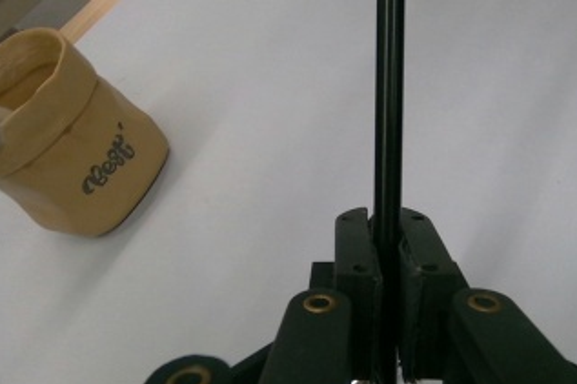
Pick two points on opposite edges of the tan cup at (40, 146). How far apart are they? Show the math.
True size: about 7.1 cm
Edges: (0, 190), (103, 80)
Apparent size = sqrt((103 - 0)^2 + (190 - 80)^2) = 151 px
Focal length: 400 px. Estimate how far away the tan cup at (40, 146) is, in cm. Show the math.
Distance from the camera = focal length * true size / apparent size = 400 * 7.1 / 151 = 18.8 cm
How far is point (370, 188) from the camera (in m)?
0.190
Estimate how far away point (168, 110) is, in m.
0.261
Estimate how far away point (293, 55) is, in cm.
25.0
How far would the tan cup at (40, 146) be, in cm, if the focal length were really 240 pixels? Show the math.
Distance from the camera = focal length * true size / apparent size = 240 * 7.1 / 151 = 11.3 cm
